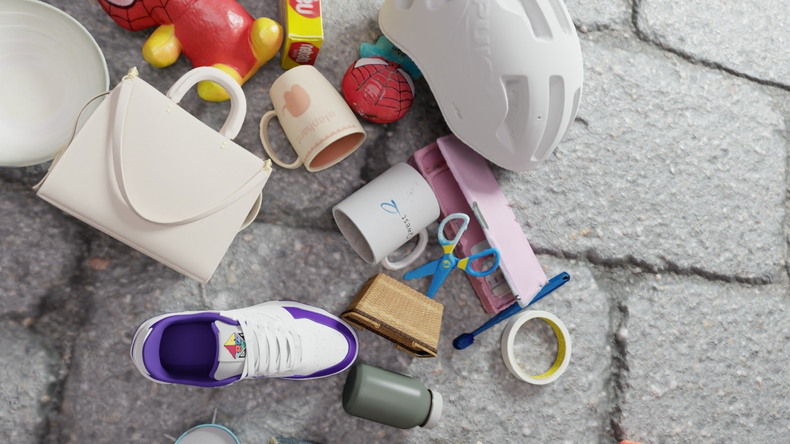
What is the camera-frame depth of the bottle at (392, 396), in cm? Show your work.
Opposite edges: (344, 385), (441, 413)
True size across the line of sight: about 11.7 cm
Size in the image = sqrt((441 - 344)^2 + (413 - 385)^2) = 101 px
Focal length: about 570 px
Depth = focal length * true size / size in the image = 570 * 11.7 / 101 = 66.0 cm
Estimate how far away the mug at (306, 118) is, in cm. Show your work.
Opposite edges: (277, 78), (339, 162)
True size across the line of sight: about 12.2 cm
Size in the image = sqrt((339 - 277)^2 + (162 - 78)^2) = 104 px
Depth = focal length * true size / size in the image = 570 * 12.2 / 104 = 66.9 cm
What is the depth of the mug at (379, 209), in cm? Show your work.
Opposite edges: (353, 248), (434, 192)
True size across the line of sight: about 11.8 cm
Size in the image = sqrt((434 - 353)^2 + (248 - 192)^2) = 98 px
Depth = focal length * true size / size in the image = 570 * 11.8 / 98 = 68.6 cm
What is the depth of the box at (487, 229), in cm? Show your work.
Opposite edges: (438, 138), (525, 305)
True size across the line of sight: about 23.7 cm
Size in the image = sqrt((525 - 438)^2 + (305 - 138)^2) = 188 px
Depth = focal length * true size / size in the image = 570 * 23.7 / 188 = 71.9 cm
